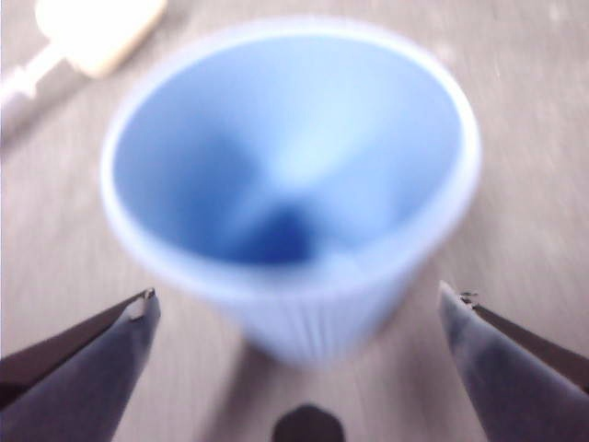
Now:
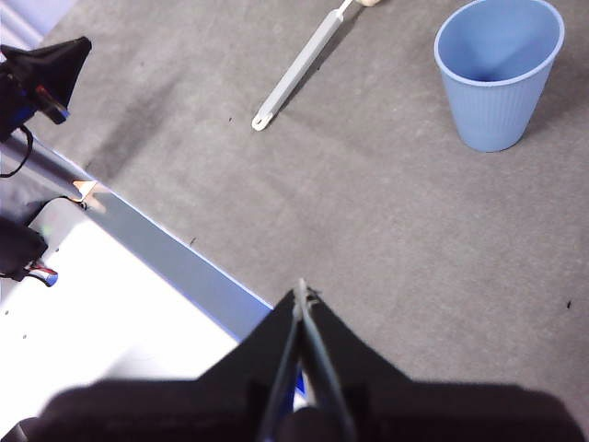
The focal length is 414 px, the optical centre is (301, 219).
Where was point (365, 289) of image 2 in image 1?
out of view
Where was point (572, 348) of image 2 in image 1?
out of view
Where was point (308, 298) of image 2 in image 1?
on the gripper
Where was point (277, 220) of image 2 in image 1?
out of view
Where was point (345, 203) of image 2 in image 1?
out of view
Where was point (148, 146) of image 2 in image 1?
out of view
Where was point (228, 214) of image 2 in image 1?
out of view
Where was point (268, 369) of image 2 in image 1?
on the gripper
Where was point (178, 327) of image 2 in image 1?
out of view
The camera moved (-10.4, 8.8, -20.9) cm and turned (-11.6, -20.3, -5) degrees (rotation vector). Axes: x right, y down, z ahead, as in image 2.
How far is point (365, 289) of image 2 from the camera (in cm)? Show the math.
Same point in image 1: out of view, so can't triangulate
Estimated depth ≈ 36.3 cm
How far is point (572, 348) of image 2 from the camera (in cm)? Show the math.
Same point in image 1: out of view, so can't triangulate
Estimated depth ≈ 29.6 cm
